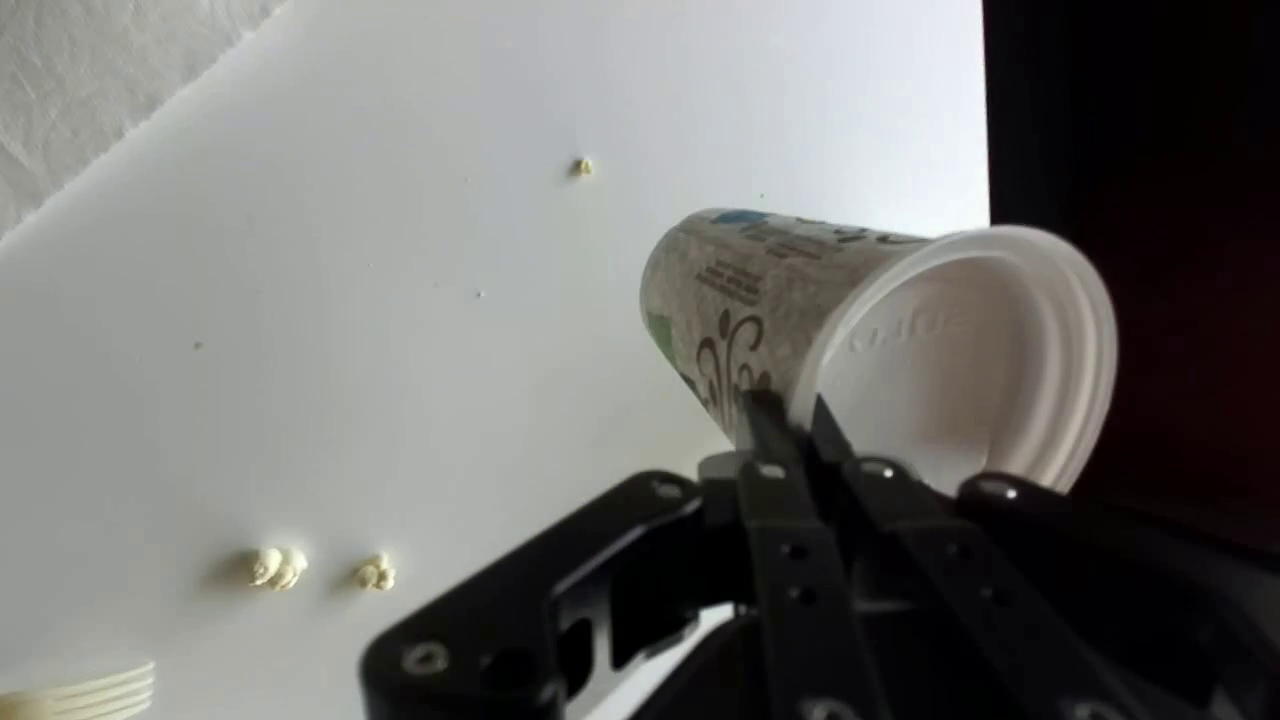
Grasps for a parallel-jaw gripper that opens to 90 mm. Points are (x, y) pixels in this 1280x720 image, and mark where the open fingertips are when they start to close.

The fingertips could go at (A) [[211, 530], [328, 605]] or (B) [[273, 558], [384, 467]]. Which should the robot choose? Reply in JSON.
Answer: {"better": "A", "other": "finger_hits_object"}

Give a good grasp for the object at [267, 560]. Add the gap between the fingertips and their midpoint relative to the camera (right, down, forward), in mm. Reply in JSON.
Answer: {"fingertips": [[244, 597], [305, 539]], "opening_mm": 34, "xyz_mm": [-164, 91, 326]}

